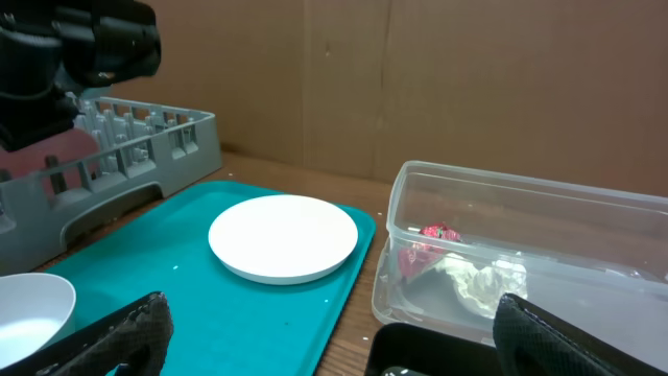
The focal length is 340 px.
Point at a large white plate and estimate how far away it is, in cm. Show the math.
Location: (284, 235)
Opposite edges: (209, 240), (356, 240)
Span in pixels = 356 - 209 = 147 px
Real span ~ 17.8 cm
Depth = focal length * real span / span in pixels = 340 * 17.8 / 147 = 41.2 cm
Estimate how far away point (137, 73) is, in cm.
32.6
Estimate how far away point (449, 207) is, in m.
0.45
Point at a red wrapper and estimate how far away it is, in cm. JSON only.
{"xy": [419, 256], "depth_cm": 30.3}
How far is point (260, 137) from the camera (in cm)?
70.1
